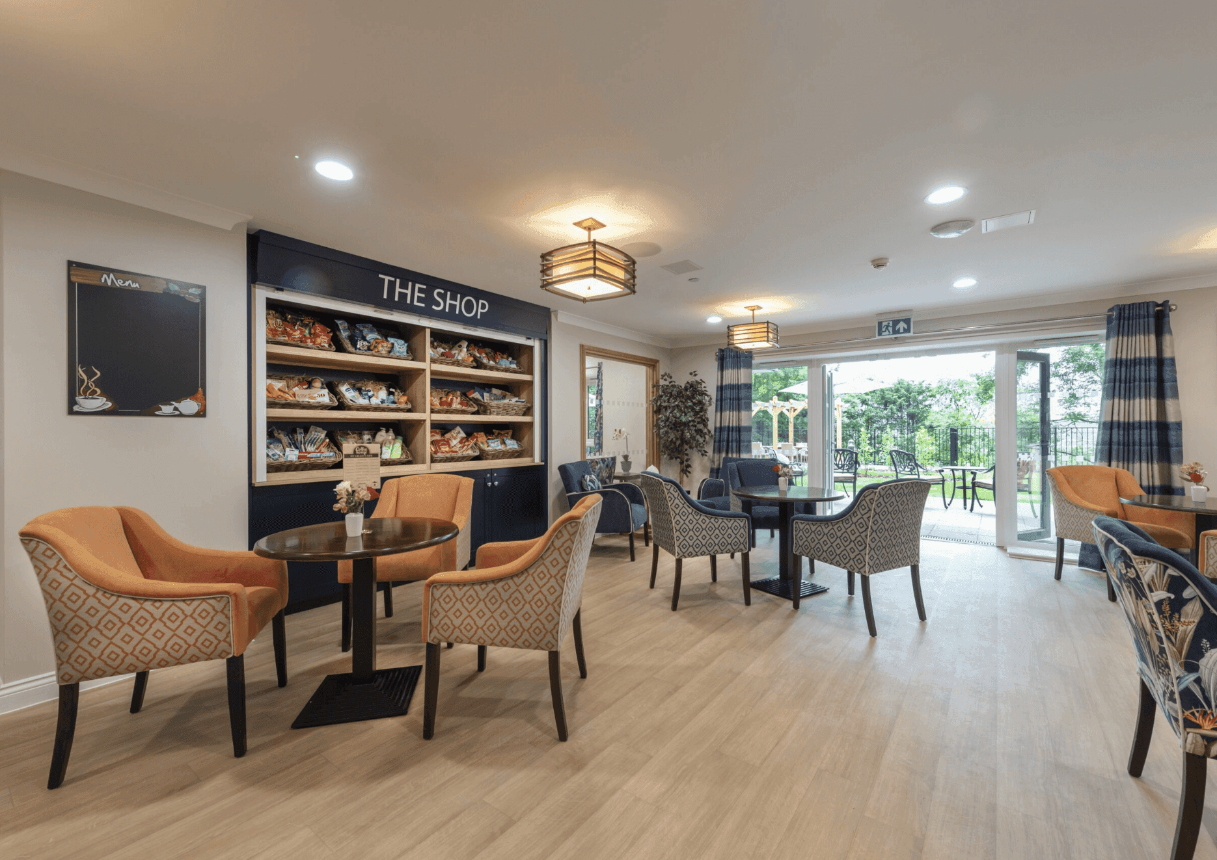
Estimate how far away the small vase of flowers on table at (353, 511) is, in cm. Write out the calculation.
Edges: (349, 481), (349, 536)
Actual size: about 25.9 cm
Apparent size = 536 - 481 = 55 px
Focal length: about 540 px
Distance from the camera = focal length * actual size / apparent size = 540 * 25.9 / 55 = 254.3 cm
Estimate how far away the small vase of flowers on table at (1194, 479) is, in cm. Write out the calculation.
Edges: (1187, 462), (1205, 502)
Actual size: about 29.7 cm
Apparent size = sqrt((1205 - 1187)^2 + (502 - 462)^2) = 44 px
Distance from the camera = focal length * actual size / apparent size = 540 * 29.7 / 44 = 364.5 cm
